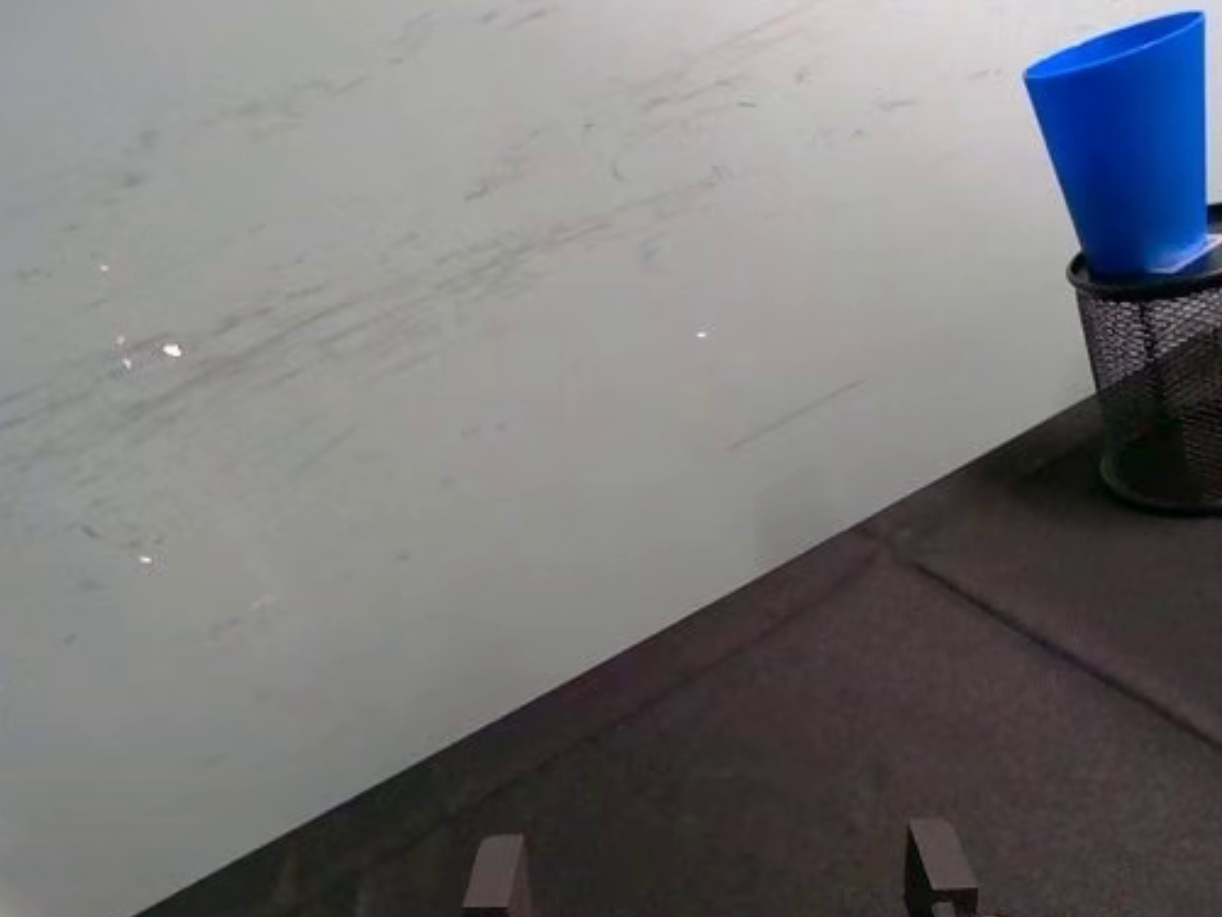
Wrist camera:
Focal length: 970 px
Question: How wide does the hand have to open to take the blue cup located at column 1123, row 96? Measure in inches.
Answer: roughly 2.1 in

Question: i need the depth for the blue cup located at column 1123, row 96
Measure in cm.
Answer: I'd say 33.5 cm.

